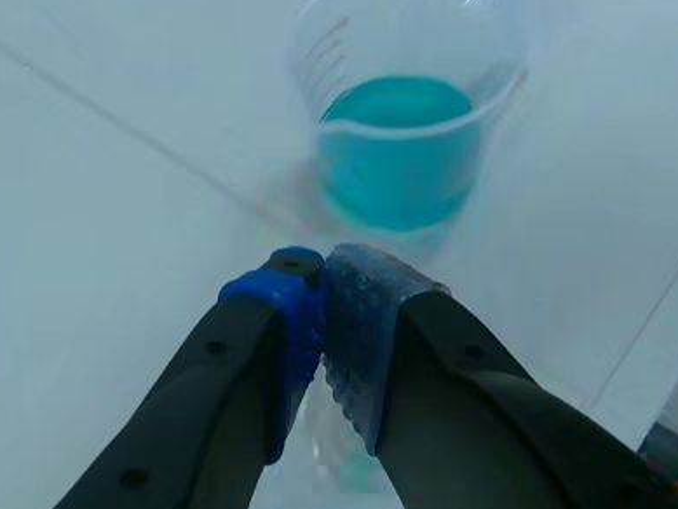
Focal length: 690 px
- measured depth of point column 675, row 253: 31.4 cm
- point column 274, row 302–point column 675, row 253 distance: 25.9 cm
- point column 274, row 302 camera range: 10.7 cm
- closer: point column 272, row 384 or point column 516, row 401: Point column 516, row 401
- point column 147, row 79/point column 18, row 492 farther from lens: Point column 147, row 79
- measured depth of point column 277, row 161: 35.9 cm
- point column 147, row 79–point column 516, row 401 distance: 36.1 cm
